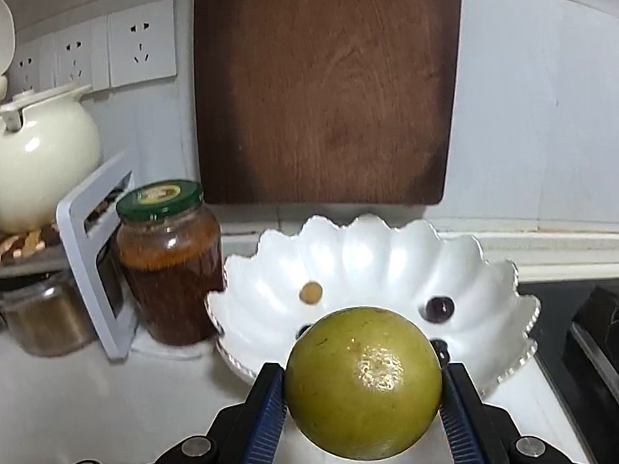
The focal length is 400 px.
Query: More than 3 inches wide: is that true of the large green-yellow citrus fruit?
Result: no
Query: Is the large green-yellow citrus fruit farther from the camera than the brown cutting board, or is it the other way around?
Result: the brown cutting board
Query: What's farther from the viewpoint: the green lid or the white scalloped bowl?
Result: the white scalloped bowl
